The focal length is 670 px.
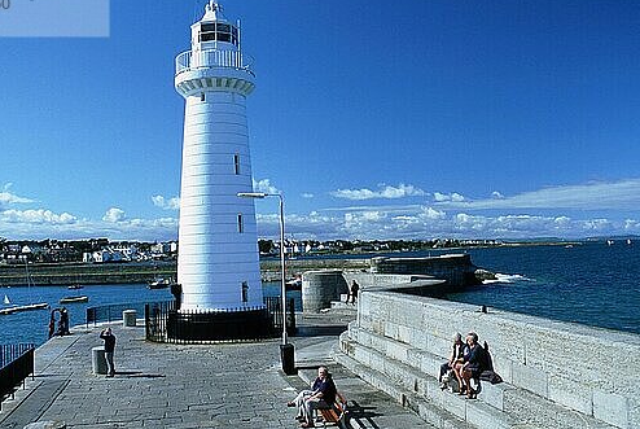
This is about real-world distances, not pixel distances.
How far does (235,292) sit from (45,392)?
8.52 metres

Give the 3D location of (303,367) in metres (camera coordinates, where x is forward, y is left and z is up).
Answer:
(16.63, 0.40, -3.76)

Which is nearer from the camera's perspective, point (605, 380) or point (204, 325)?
point (605, 380)

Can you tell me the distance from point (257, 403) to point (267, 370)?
385 centimetres

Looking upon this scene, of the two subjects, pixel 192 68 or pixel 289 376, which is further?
pixel 192 68

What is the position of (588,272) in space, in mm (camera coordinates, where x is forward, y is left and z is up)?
(74643, -29413, -6372)

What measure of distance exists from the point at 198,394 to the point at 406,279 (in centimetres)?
1722

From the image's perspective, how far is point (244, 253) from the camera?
75.9ft

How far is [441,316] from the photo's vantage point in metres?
11.8

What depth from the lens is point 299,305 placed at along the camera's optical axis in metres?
47.7

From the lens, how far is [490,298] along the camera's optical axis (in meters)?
47.5

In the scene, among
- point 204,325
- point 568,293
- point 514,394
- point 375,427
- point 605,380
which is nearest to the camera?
point 605,380

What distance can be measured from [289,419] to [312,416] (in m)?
0.74

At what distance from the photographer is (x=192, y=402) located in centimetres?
1375

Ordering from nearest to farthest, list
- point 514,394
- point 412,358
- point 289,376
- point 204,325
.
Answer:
point 514,394 < point 412,358 < point 289,376 < point 204,325

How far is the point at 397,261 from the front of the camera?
5325 centimetres

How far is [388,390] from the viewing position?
498 inches

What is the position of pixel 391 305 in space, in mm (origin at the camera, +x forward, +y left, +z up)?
(14377, -1523, -1924)

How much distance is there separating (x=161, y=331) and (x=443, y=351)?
1466 cm

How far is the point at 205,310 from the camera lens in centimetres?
2272

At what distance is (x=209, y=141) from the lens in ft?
75.2

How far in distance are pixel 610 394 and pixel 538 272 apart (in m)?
76.9
